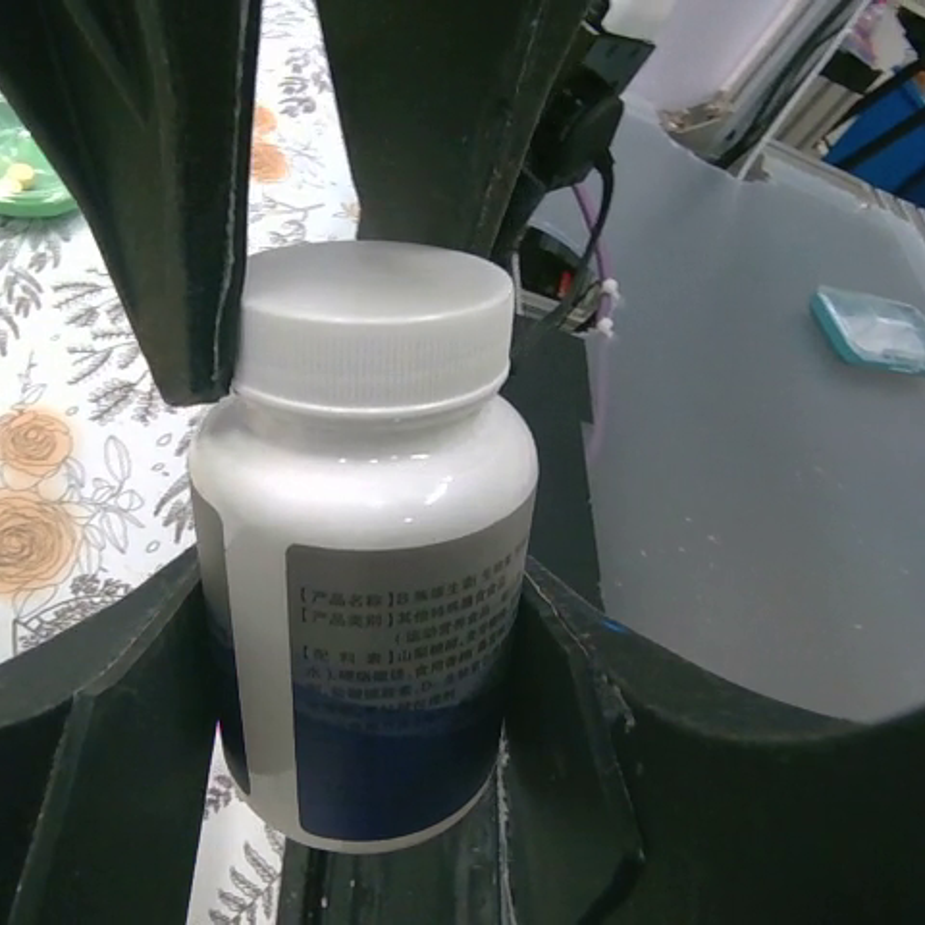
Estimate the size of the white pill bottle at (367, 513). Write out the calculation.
Real size: about 9.1 cm
Opposite edges: (342, 243), (399, 846)
Size in pixels = sqrt((399 - 342)^2 + (846 - 243)^2) = 606 px
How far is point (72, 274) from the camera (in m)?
0.329
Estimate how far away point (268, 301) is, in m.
0.088
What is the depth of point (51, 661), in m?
0.087
